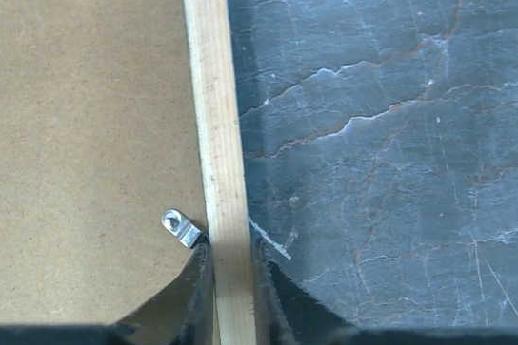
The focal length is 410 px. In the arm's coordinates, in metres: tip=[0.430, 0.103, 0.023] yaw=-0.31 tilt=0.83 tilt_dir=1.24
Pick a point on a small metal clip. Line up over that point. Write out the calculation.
Small metal clip: pixel (182, 228)
Going straight down, the gripper lands at: (235, 251)
Gap right in the picture ≈ -0.020 m
Gap up in the picture ≈ 0.007 m
Picture right, in the arm's axes = (cos(yaw), sin(yaw)) = (cos(-0.31), sin(-0.31)) = (0.952, -0.305)
Picture up, in the arm's axes = (-sin(yaw), cos(yaw)) = (0.305, 0.952)
Move = gap right × picture right + gap up × picture up = -0.020 × (0.952, -0.305) + 0.007 × (0.305, 0.952) = (-0.017, 0.013) m
Goal = tip + move = (0.430, 0.103) + (-0.017, 0.013) = (0.413, 0.116) m
Length of the move = √((-0.017)² + 0.013²) = 0.021 m
Lined up before the move (within 0.02 m)? 0.021 ≥ 0.02, so no
